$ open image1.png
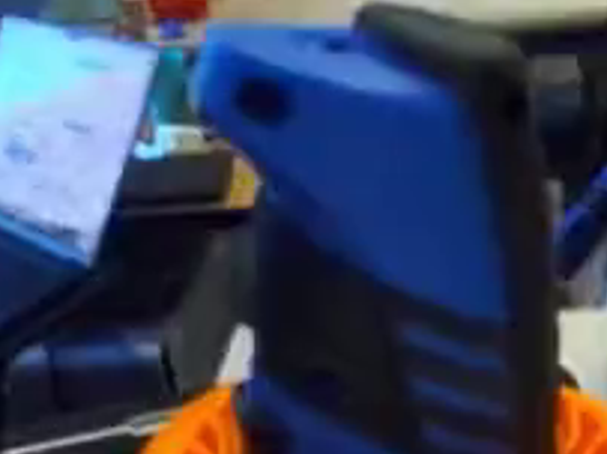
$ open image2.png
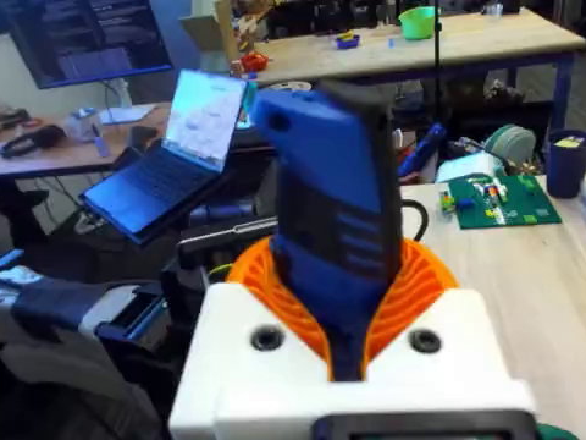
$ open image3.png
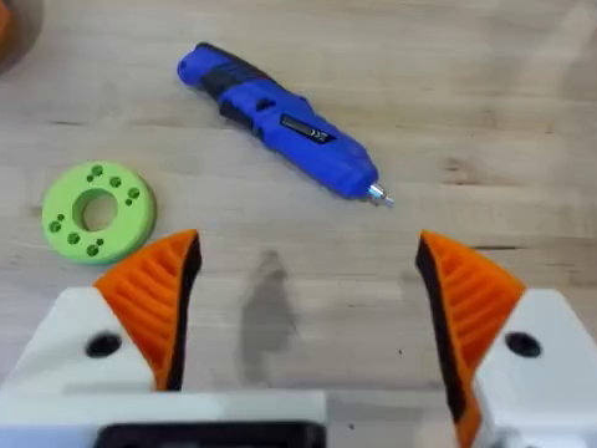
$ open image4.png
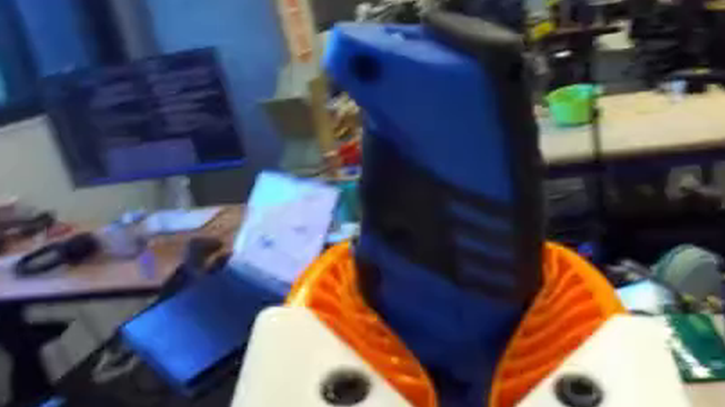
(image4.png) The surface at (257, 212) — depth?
137.7cm
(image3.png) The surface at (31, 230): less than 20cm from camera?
no
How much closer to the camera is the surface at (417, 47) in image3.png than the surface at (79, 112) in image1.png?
70.0cm
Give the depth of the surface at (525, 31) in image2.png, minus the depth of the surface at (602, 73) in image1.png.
-64.0cm
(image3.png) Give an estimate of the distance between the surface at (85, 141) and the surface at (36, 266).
11.8cm
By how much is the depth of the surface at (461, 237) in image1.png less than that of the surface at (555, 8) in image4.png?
502.8cm
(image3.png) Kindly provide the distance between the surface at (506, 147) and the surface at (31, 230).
44.5cm
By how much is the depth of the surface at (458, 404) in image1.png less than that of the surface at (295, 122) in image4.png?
232.1cm
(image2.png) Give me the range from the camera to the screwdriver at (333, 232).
15.8cm
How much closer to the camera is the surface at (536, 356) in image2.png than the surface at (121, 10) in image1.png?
183.2cm
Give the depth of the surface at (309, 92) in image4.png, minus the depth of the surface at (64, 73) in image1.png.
130.2cm
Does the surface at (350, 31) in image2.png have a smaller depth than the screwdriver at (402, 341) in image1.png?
no
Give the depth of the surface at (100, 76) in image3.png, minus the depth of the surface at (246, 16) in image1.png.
-194.8cm
